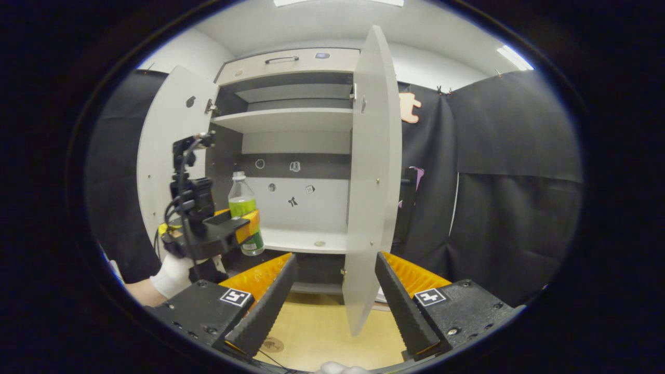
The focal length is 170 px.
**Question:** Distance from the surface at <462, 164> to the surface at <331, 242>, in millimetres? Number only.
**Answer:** 911

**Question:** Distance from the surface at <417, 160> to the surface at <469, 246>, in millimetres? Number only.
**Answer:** 697

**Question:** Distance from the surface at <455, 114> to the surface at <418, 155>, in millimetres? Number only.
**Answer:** 458

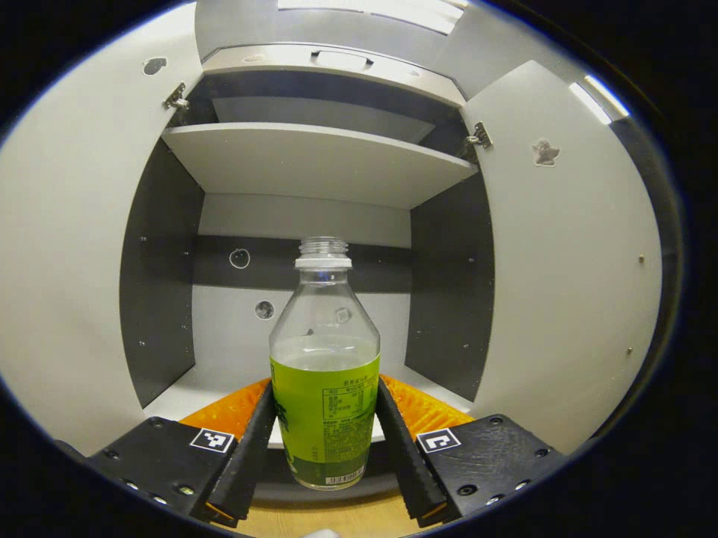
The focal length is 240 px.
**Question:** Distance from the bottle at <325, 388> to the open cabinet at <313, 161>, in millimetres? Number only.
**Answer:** 366

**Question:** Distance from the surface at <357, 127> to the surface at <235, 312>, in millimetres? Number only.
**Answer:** 538

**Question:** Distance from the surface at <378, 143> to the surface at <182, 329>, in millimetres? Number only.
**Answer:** 506

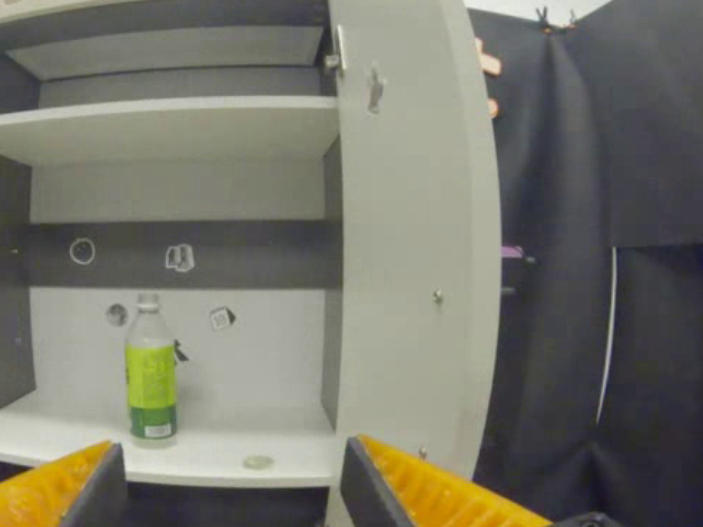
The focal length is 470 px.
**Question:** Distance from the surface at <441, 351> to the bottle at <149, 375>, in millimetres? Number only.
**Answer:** 391

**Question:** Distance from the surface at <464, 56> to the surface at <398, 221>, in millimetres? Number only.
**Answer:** 129

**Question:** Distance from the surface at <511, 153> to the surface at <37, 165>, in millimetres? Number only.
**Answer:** 960

